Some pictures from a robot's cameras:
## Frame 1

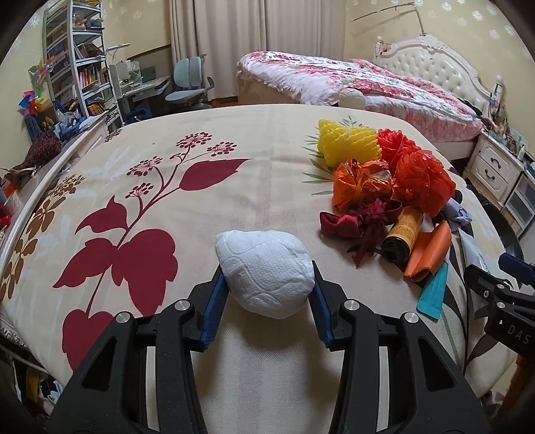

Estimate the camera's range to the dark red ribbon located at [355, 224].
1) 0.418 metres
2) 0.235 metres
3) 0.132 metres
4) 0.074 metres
3) 0.132 metres
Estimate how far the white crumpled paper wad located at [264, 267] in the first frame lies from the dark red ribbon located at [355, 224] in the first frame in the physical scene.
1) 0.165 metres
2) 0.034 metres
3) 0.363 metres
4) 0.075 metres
4) 0.075 metres
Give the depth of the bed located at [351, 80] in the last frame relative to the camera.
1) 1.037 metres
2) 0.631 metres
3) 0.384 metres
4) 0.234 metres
2) 0.631 metres
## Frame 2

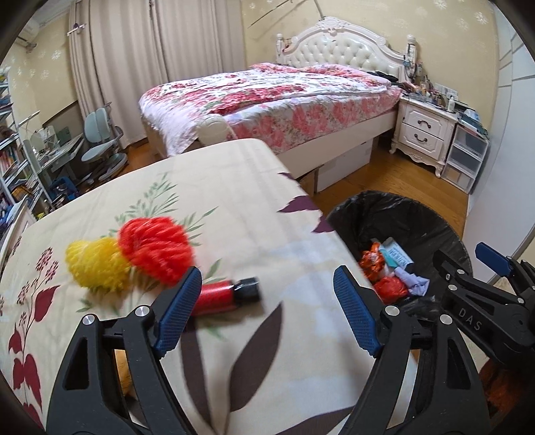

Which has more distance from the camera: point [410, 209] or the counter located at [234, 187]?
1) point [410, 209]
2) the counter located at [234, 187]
1) point [410, 209]
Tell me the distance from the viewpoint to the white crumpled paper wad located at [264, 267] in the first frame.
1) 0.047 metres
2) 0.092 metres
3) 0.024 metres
2) 0.092 metres
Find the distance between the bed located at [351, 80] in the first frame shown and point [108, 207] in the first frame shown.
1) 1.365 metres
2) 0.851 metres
2) 0.851 metres
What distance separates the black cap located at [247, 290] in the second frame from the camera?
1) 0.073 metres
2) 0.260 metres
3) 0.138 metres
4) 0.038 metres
3) 0.138 metres
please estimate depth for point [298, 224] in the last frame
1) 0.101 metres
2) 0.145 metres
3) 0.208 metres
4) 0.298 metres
3) 0.208 metres
